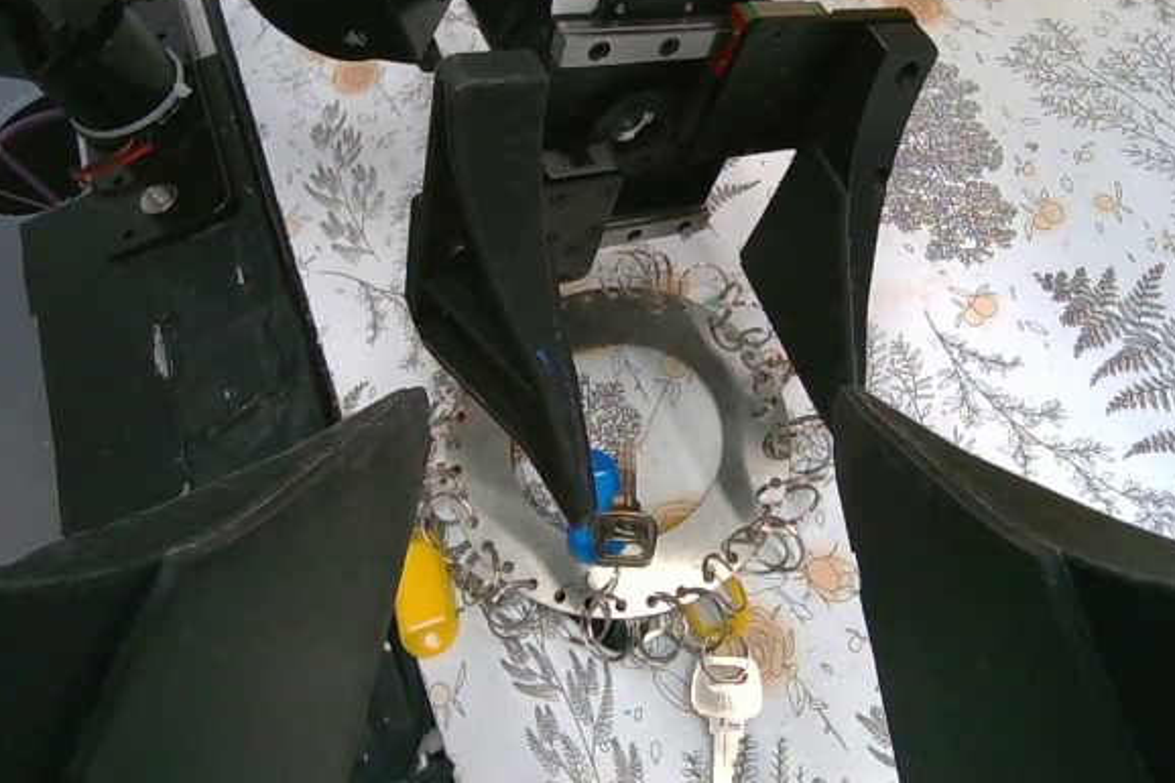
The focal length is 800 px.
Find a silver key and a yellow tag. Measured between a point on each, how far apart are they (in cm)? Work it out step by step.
Silver key: at (726, 682), depth ~ 28.0 cm
Yellow tag: at (708, 621), depth ~ 29.2 cm
Gap across the image ~ 1.8 cm
Depth gap = 29.2 - 28.0 = 1.2 cm
Straight-line distance = sqrt(gap across the image**2 + depth gap**2) = sqrt(1.8**2 + 1.2**2) = 2.2 cm
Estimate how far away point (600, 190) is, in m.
0.23
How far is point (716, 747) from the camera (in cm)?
27.1
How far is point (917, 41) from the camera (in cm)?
21.6
